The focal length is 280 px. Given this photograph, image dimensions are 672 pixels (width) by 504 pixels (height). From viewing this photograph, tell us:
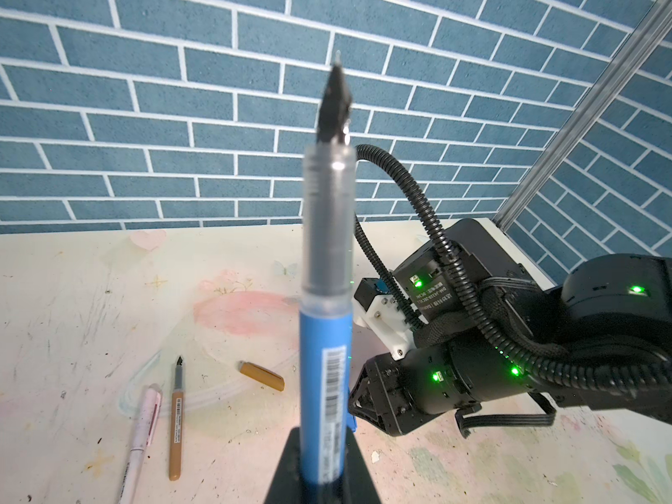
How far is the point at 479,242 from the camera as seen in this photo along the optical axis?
0.198m

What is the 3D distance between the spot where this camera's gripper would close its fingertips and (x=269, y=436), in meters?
0.261

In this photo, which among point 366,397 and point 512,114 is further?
point 512,114

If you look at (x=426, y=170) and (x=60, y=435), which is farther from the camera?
(x=426, y=170)

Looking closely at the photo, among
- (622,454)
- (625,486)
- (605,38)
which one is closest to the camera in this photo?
(625,486)

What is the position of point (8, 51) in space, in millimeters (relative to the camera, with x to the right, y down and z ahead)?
(-349, -200, 297)

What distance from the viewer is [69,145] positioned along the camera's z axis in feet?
1.199

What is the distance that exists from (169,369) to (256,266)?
0.639 ft

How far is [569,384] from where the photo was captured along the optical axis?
5.37 inches

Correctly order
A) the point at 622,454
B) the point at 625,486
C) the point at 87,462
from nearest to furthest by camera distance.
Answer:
1. the point at 87,462
2. the point at 625,486
3. the point at 622,454

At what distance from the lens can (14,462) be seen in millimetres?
229

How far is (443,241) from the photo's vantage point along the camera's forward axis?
0.173 m

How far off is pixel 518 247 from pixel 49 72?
37.76 inches

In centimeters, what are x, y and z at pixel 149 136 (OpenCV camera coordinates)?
(-26.4, -15.0, 39.3)

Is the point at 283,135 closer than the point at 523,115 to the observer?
Yes

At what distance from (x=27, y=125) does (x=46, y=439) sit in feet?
1.133

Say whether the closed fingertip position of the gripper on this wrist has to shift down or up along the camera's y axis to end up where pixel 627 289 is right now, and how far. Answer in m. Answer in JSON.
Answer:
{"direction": "up", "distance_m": 0.041}

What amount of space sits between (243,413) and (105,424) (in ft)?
0.459

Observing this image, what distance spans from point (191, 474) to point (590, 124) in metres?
0.903

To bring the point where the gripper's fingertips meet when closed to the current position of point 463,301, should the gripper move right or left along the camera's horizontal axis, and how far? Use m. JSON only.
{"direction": "right", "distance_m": 0.083}

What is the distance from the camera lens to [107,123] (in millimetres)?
367

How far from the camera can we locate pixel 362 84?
0.454m

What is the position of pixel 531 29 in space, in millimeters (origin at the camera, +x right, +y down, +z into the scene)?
(303, -324, 495)

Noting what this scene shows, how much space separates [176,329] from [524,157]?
787mm

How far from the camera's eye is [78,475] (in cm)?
23.5

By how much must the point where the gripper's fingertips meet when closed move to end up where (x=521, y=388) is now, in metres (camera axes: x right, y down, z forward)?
(0.119, 0.020, 0.084)

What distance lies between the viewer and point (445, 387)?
21.2 cm
